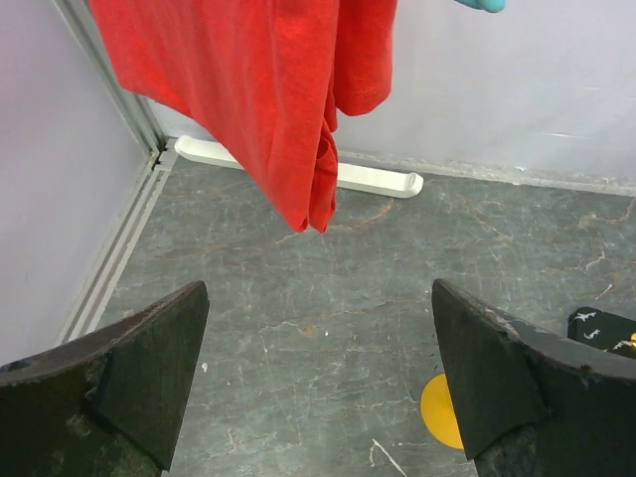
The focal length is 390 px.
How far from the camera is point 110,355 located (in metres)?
0.081

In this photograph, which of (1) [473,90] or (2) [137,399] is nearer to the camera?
(2) [137,399]

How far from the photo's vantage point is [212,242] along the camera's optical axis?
1.727 feet

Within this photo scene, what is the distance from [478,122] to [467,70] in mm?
78

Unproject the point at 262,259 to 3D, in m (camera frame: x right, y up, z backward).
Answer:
(-0.080, -0.029, -0.511)

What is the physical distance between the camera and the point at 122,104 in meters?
0.565

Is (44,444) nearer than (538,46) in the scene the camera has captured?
Yes

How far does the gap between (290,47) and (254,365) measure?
34.9cm

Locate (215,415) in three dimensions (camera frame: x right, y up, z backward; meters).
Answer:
(-0.117, -0.191, -0.413)

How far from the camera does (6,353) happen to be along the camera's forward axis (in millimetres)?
439

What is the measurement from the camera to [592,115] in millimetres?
456

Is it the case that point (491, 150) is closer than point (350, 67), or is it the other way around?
point (350, 67)

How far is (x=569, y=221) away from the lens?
1.726 feet

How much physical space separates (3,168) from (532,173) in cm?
65.1

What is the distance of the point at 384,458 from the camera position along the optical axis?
1.269 ft

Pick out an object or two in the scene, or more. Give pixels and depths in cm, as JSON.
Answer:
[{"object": "red cloth", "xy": [258, 89], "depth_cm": 23.8}]

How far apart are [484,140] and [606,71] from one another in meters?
0.146

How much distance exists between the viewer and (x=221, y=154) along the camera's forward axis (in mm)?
587
